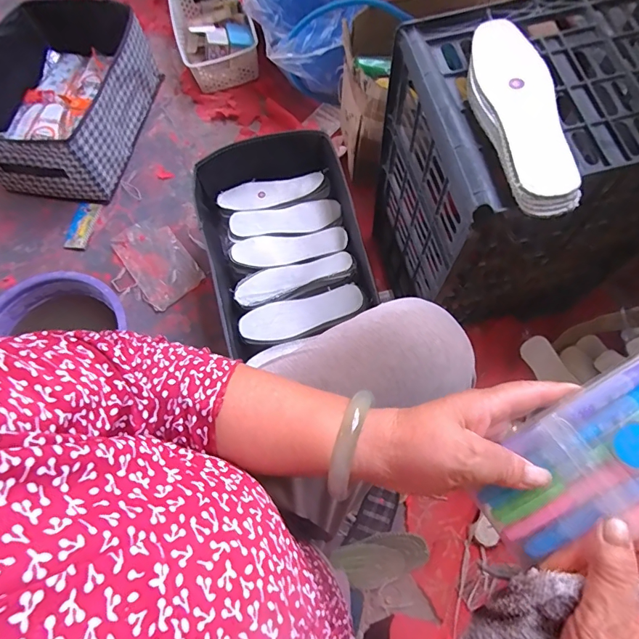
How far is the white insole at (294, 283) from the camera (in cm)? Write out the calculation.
Edges: (233, 296), (355, 266)
True size ≈ 23.2 cm
Apparent size = √((355 - 233)² + (296 - 266)²) = 126 px
Focal length ≈ 420 px
Distance from the camera = focal length × true size / apparent size = 420 × 23.2 / 126 = 77.3 cm
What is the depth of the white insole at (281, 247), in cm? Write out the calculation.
Edges: (229, 256), (348, 241)
True size ≈ 23.4 cm
Apparent size = √((348 - 229)² + (256 - 241)²) = 120 px
Distance from the camera = focal length × true size / apparent size = 420 × 23.4 / 120 = 81.9 cm
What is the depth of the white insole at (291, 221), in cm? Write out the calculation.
Edges: (228, 230), (341, 212)
True size ≈ 23.0 cm
Apparent size = √((341 - 228)² + (230 - 212)²) = 114 px
Distance from the camera = focal length × true size / apparent size = 420 × 23.0 / 114 = 84.7 cm
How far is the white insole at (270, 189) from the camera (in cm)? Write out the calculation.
Edges: (216, 200), (322, 184)
True size ≈ 22.1 cm
Apparent size = √((322 - 216)² + (200 - 184)²) = 107 px
Distance from the camera = focal length × true size / apparent size = 420 × 22.1 / 107 = 86.7 cm
